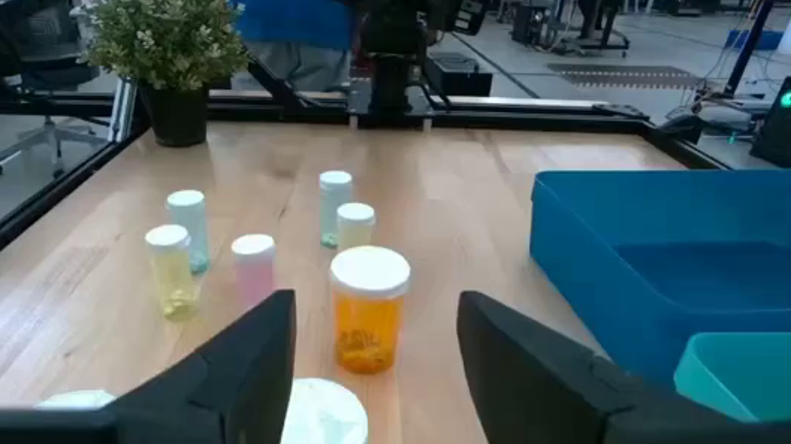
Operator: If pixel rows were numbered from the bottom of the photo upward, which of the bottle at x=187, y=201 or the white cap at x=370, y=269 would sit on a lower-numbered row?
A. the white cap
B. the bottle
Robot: A. the white cap
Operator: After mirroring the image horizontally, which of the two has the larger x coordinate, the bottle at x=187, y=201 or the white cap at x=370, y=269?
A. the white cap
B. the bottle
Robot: B. the bottle
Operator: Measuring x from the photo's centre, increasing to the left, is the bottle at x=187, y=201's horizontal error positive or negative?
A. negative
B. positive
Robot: B. positive
